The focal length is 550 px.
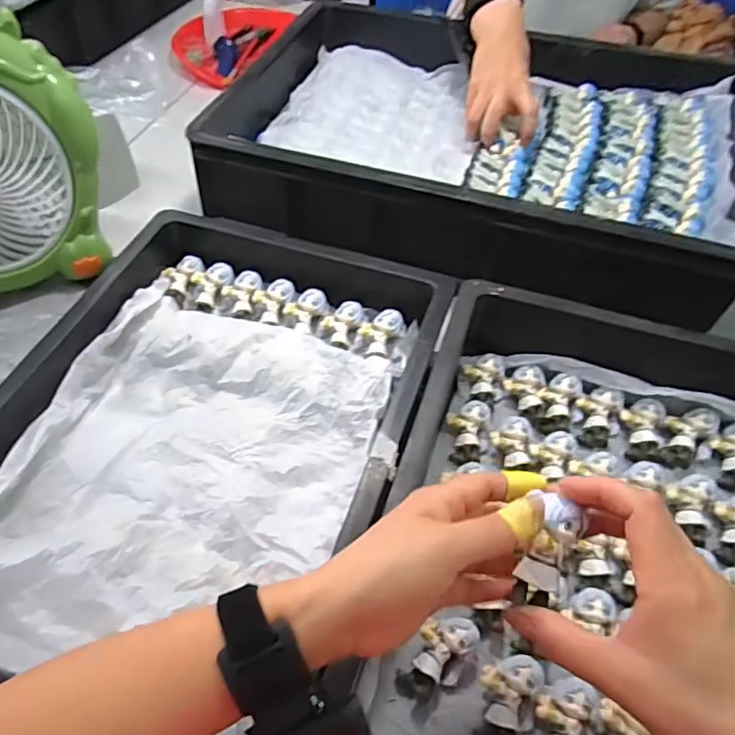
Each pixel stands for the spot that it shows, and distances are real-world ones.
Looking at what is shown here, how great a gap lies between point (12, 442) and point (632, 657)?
426 millimetres

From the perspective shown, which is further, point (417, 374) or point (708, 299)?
point (708, 299)

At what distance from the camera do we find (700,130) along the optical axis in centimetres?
72.4

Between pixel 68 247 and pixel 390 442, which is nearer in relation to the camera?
pixel 390 442

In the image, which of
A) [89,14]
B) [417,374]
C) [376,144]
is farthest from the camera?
[89,14]

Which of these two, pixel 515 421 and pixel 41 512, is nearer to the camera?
pixel 41 512

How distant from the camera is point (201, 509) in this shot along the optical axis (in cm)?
39.3

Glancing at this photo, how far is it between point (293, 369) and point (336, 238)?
0.738 feet

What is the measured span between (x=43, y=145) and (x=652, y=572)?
23.01 inches

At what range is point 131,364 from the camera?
0.475 meters

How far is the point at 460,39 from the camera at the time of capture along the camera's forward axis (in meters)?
0.735

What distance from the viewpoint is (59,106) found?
48.7 cm

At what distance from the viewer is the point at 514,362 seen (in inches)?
21.28

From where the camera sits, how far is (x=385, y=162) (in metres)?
0.688

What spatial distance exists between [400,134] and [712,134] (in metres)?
0.352

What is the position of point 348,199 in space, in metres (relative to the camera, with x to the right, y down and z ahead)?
(-0.025, -0.167, 0.589)

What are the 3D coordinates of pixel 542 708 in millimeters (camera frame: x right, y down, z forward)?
(112, 223, 346)

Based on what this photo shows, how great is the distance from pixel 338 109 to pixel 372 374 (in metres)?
0.464

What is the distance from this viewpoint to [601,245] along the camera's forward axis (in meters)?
0.566

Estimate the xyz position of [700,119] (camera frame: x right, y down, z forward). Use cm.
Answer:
(38.1, -28.2, 73.7)

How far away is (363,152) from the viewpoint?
2.318ft

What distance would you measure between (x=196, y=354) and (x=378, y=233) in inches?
9.95

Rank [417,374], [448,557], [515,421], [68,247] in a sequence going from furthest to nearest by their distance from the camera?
[68,247] > [515,421] > [417,374] > [448,557]
